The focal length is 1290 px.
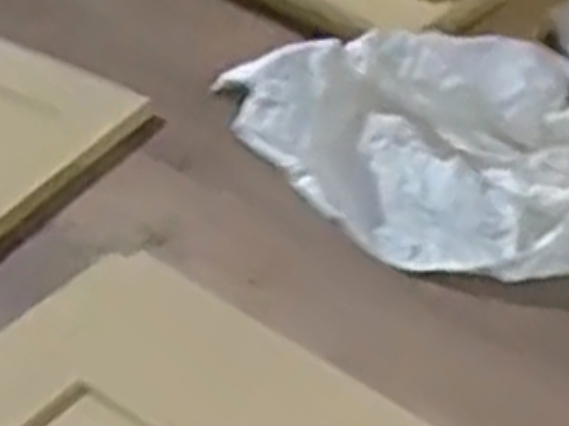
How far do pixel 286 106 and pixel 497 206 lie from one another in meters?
0.174

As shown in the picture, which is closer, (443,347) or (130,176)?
(443,347)

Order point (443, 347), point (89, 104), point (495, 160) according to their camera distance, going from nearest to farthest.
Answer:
point (443, 347), point (495, 160), point (89, 104)

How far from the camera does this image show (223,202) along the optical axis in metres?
0.947

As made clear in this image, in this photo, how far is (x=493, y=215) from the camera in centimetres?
88.0

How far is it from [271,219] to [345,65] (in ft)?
0.409

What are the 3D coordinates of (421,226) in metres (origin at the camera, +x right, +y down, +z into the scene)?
(0.096, 0.010, 0.898)

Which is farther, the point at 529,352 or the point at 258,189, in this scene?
the point at 258,189

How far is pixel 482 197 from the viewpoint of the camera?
886mm

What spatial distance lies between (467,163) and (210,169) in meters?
0.200

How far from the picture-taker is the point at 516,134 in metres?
0.890

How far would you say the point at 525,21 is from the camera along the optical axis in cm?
114.2

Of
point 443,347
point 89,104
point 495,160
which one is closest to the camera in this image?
point 443,347

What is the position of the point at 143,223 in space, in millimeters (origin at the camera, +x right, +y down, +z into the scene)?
(-102, 7, 945)

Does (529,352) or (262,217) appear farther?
(262,217)

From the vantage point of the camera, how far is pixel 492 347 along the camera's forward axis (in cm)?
80.2

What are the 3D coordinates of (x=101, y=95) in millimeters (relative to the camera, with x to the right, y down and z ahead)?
(-140, -90, 994)

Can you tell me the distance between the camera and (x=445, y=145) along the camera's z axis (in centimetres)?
89.9

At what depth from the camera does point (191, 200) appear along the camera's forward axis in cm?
95.4

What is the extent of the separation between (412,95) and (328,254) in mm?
130

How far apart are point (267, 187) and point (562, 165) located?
0.217 metres

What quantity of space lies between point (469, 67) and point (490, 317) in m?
0.188

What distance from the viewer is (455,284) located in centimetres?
85.5
